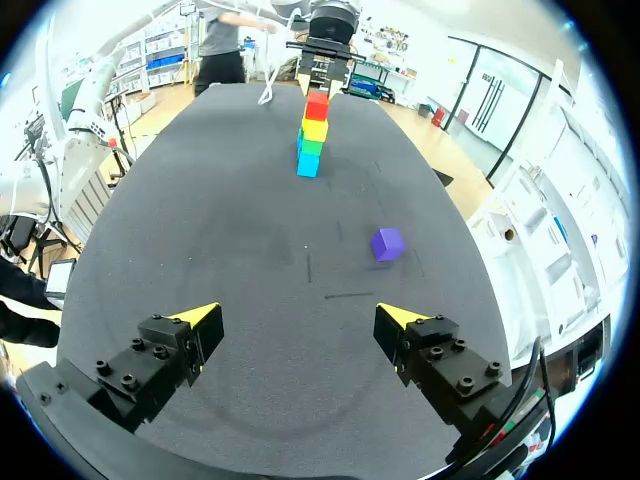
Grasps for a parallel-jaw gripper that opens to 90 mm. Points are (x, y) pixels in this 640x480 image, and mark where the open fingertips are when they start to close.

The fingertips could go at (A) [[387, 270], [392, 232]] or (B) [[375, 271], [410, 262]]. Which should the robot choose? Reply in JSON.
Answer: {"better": "A", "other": "misses"}

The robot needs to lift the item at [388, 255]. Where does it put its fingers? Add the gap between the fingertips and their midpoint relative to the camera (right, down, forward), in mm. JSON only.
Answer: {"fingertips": [[361, 249], [407, 246]], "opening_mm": 73, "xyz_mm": [102, 19, 259]}

